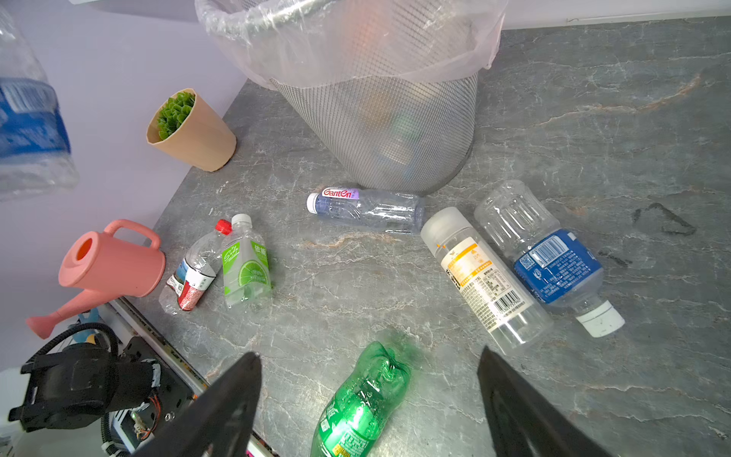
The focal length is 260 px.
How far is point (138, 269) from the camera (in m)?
0.506
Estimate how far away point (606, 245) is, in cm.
28.8
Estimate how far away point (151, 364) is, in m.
0.429
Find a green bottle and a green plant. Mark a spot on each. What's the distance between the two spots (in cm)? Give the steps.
Green bottle: at (369, 395), depth ≈ 26.6 cm
Green plant: at (176, 110), depth ≈ 52.4 cm
Offset in the image plane ≈ 54.9 cm
Depth offset = 52.4 - 26.6 = 25.8 cm
Straight-line distance = √(offset in the image plane² + depth offset²) = √(54.9² + 25.8²) = 60.7 cm
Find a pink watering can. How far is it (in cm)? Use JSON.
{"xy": [112, 267], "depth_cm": 47.0}
